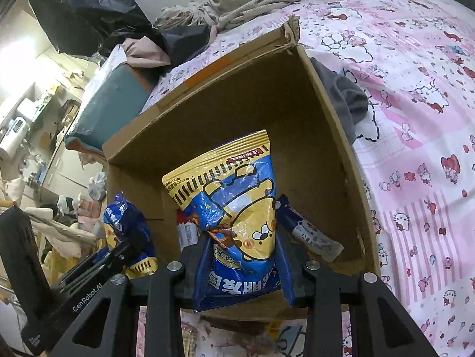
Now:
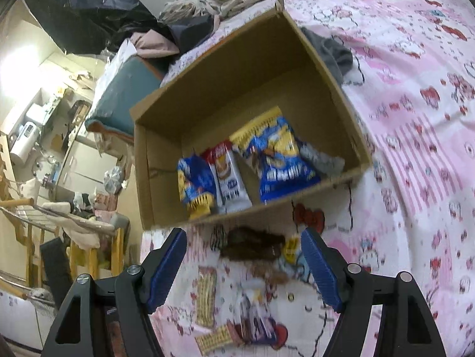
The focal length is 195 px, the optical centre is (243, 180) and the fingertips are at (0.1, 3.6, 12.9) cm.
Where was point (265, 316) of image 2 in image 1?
out of view
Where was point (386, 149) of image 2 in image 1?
[392, 231]
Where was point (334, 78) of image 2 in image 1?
[346, 133]
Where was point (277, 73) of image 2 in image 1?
[277, 118]
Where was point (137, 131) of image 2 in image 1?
[110, 172]
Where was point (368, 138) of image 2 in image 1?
[374, 215]
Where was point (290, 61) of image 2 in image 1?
[296, 102]
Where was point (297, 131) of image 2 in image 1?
[293, 200]
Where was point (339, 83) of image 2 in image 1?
[350, 140]
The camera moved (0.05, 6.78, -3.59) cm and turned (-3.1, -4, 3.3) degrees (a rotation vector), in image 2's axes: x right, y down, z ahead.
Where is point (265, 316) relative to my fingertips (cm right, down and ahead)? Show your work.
In image 1: out of view, so can't triangulate
Depth ~ 18.3 cm
Right of the camera ~ 2.5 cm
Down from the camera ~ 15.7 cm
Offset = (right, down, depth) - fingertips = (2.5, 15.7, 18.3) - (0.1, 3.6, 12.9) = (2.4, 12.1, 5.4) cm
Between the fingers? no
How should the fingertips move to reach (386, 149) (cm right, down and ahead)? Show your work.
In image 1: (392, 231)
Lens distortion: too large to triangulate
Depth ~ 17.4 cm
Right of the camera ~ 16.0 cm
Down from the camera ~ -3.4 cm
Offset = (right, down, depth) - fingertips = (16.0, -3.4, 17.4) - (0.1, 3.6, 12.9) = (15.9, -7.0, 4.5) cm
Between the fingers? no
